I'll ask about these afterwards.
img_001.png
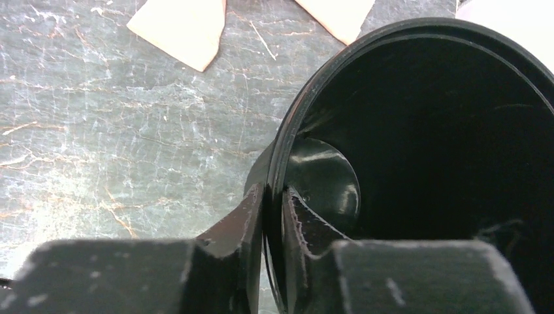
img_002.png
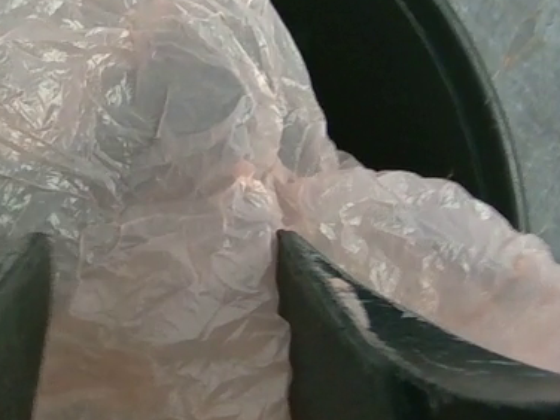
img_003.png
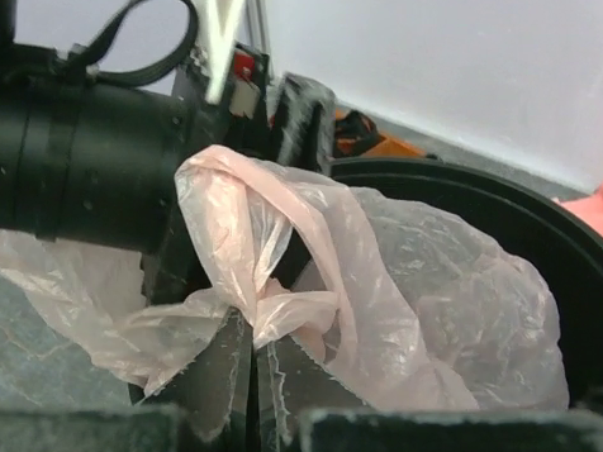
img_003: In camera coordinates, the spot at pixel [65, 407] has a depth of 53 cm.
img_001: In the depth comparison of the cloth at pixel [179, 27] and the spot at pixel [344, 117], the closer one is the spot at pixel [344, 117].
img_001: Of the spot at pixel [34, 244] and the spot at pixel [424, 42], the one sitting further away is the spot at pixel [34, 244].
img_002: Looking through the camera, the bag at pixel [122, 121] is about 13 cm away.
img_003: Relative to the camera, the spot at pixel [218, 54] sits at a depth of 16 cm.
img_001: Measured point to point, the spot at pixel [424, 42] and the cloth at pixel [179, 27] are 33 cm apart.
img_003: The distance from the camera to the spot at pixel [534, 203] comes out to 30 cm.
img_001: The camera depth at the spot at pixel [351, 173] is 28 cm.
